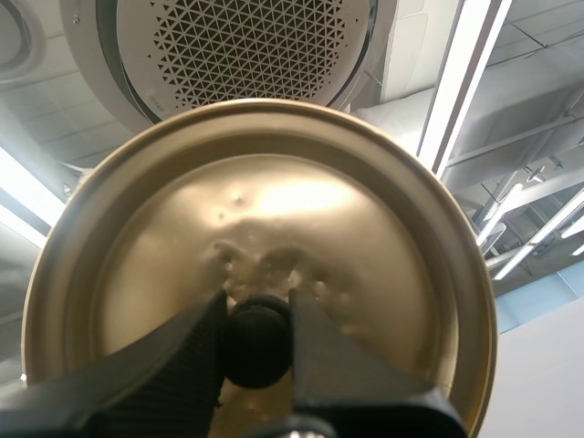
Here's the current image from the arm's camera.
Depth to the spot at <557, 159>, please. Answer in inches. I'd say 141.7 inches.
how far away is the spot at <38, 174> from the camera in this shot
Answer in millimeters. Estimated at 1365 millimeters.
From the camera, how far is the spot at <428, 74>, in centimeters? It's about 266.4 centimeters away.
